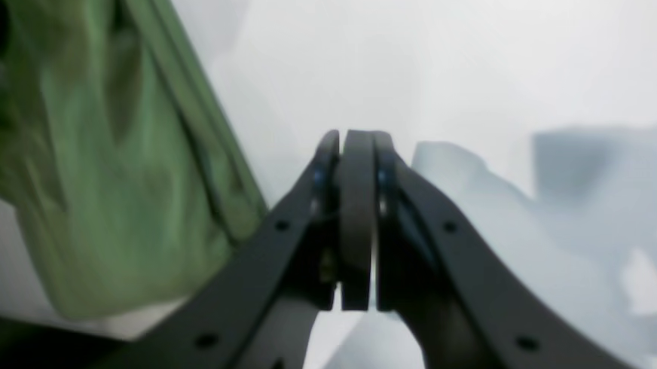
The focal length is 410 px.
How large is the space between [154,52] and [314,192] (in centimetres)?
16.7

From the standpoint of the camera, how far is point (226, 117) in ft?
0.693

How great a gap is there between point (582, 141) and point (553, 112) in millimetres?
14

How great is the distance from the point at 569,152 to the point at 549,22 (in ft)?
0.142

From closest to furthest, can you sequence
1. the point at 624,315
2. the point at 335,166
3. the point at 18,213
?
1. the point at 335,166
2. the point at 624,315
3. the point at 18,213

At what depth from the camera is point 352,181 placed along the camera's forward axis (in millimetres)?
93

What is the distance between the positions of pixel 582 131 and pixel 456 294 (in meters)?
0.098

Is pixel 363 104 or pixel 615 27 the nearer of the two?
pixel 615 27

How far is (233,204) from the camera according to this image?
0.735 ft

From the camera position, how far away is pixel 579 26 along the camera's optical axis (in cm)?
12.3

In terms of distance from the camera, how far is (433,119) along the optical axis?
15.6cm

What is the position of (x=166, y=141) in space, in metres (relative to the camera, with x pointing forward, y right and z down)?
(0.232, -0.087, -0.023)

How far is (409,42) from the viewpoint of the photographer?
15.2 cm

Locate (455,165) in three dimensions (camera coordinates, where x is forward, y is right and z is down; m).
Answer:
(0.157, 0.050, -0.007)

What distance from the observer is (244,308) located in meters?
0.065

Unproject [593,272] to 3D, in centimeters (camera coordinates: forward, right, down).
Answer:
(14.2, 9.7, 3.2)

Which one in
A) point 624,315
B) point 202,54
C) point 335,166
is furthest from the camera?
point 202,54

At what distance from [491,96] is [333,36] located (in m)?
0.067

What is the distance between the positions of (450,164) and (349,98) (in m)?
0.050

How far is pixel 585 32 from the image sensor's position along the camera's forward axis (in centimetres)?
12.2

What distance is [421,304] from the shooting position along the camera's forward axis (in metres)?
0.081

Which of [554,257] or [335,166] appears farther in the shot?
[554,257]

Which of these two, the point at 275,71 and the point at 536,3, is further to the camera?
the point at 275,71
